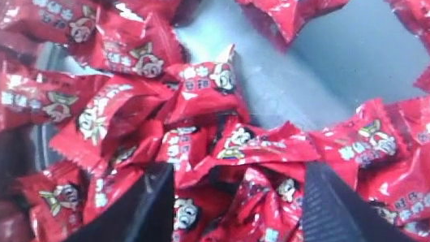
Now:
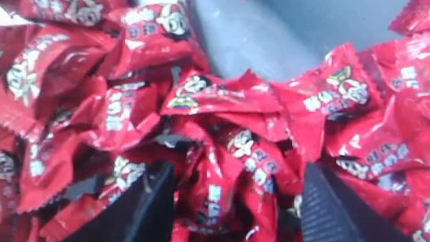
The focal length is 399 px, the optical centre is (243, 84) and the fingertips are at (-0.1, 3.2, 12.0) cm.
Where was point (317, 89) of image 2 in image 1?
[351, 140]
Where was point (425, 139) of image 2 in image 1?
out of view
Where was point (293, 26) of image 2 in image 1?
[326, 81]
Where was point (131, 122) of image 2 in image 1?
[188, 163]
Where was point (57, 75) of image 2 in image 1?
[120, 118]
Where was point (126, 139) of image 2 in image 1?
[184, 178]
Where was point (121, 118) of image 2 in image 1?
[180, 160]
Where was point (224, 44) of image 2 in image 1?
[264, 97]
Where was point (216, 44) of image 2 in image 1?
[257, 97]
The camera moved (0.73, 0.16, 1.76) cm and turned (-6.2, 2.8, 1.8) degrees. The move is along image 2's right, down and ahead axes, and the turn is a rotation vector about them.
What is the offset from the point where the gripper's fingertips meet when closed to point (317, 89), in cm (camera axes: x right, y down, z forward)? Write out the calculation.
In image 1: (351, 140)
Lens distortion: small, but the point shifts too little to triangulate reliably
Estimated depth ~ 13.1 cm
Right of the camera = (x - centre x) * depth / focal length = (317 - 243) * 13.1 / 399 = 2.4 cm
Down from the camera = (y - centre y) * depth / focal length = (89 - 84) * 13.1 / 399 = 0.2 cm
Offset = (right, down, depth) - fingertips = (2.4, 0.2, 13.1) - (-0.1, 3.2, 12.0) = (2.5, -3.0, 1.1) cm
Would closing now pinch that exact spot? no
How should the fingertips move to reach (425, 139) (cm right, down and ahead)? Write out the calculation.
In image 1: out of view, so can't triangulate
Estimated depth ~ 12.7 cm
Right of the camera = (x - centre x) * depth / focal length = (425 - 243) * 12.7 / 399 = 5.8 cm
Down from the camera = (y - centre y) * depth / focal length = (139 - 84) * 12.7 / 399 = 1.8 cm
Offset = (right, down, depth) - fingertips = (5.8, 1.8, 12.7) - (-0.1, 3.2, 12.0) = (5.9, -1.4, 0.7) cm
Would closing now pinch that exact spot? no
